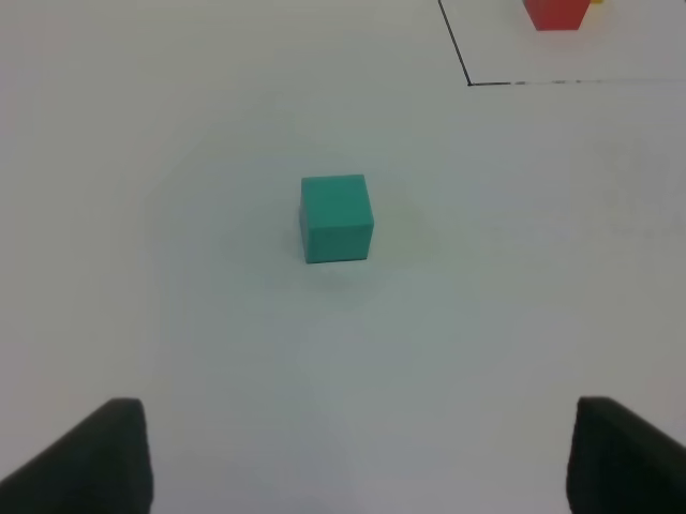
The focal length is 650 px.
the teal cube at [337, 216] depth value: 34.3 cm
3D distance between the teal cube at [337, 216] and the spot at [506, 102]: 17.4 cm
nearer of the spot at [506, 102] and the spot at [654, 241]: The spot at [654, 241]
Euclidean distance the spot at [235, 109] to the spot at [113, 192]: 9.7 cm
